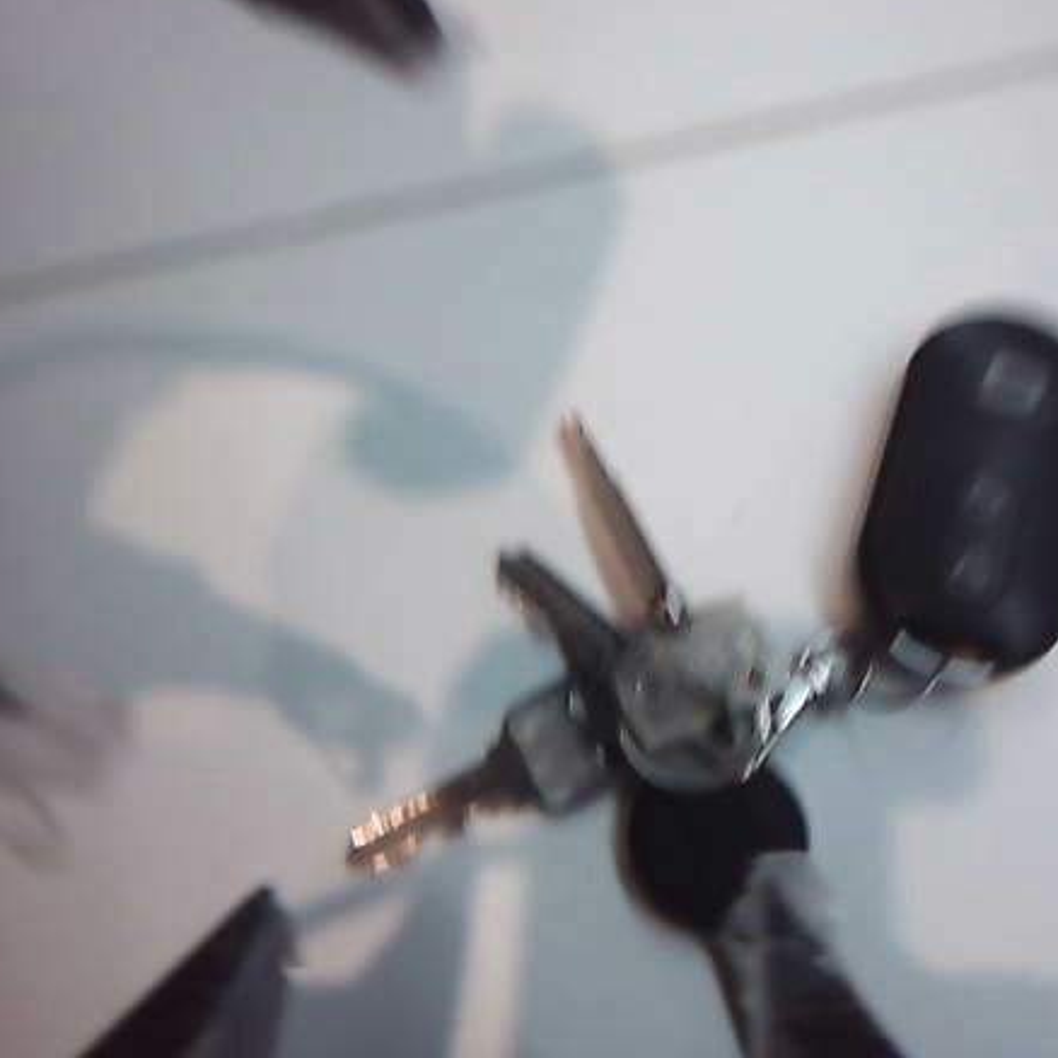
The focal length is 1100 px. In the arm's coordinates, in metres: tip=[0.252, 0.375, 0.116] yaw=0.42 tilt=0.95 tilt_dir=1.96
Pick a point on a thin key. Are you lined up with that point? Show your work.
Thin key: at (544, 766)
Spot straight below the gripper: (552, 919)
Gap right in the picture ≈ -0.003 m
Gap up in the picture ≈ 0.023 m
Picture right, in the arm's axes = (cos(yaw), sin(yaw)) = (cos(0.42), sin(0.42)) = (0.913, 0.408)
Picture up, in the arm's axes = (-sin(yaw), cos(yaw)) = (-0.408, 0.913)
Move = gap right · picture right + gap up · picture up = -0.003 · (0.913, 0.408) + 0.023 · (-0.408, 0.913) = (-0.012, 0.020) m
New position = tip + move = (0.252, 0.375) + (-0.012, 0.020) = (0.240, 0.395) m
Distance to move = √((-0.012)² + 0.020²) = 0.023 m
Lined up (within 0.02 m)? 0.023 ≥ 0.02, so no
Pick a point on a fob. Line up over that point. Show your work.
Fob: at (979, 508)
Spot straight below the gripper: (552, 919)
Gap right in the picture ≈ 0.067 m
Gap up in the picture ≈ 0.063 m
Picture right, in the arm's axes = (cos(yaw), sin(yaw)) = (cos(0.42), sin(0.42)) = (0.913, 0.408)
Picture up, in the arm's axes = (-sin(yaw), cos(yaw)) = (-0.408, 0.913)
Move = gap right · picture right + gap up · picture up = 0.067 · (0.913, 0.408) + 0.063 · (-0.408, 0.913) = (0.035, 0.085) m
New position = tip + move = (0.252, 0.375) + (0.035, 0.085) = (0.287, 0.460) m
Distance to move = √(0.035² + 0.085²) = 0.092 m
Lined up before moving (within 0.02 m)? 0.092 ≥ 0.02, so no
